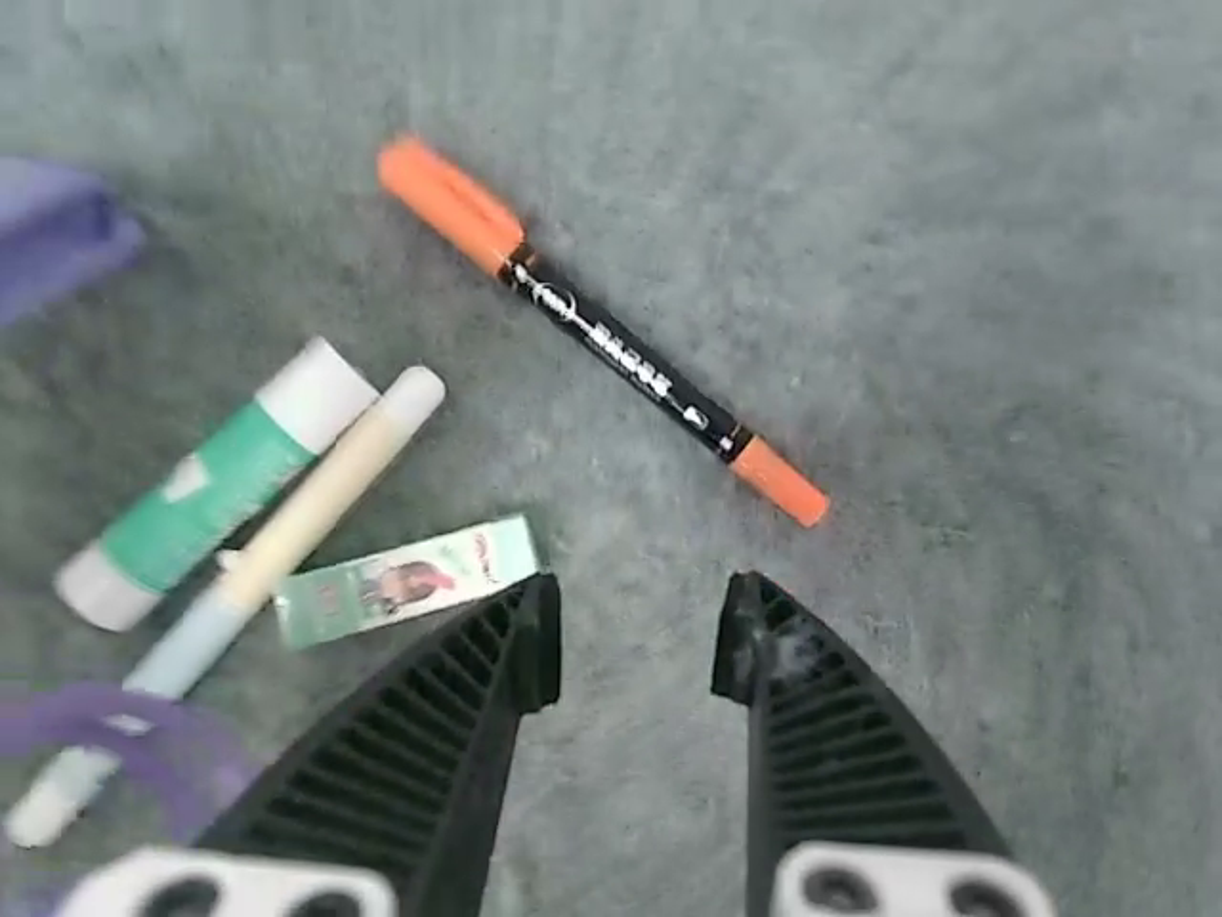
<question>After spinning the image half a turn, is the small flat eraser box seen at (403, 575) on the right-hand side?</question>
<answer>yes</answer>
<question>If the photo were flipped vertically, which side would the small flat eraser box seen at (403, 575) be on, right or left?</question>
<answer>left</answer>
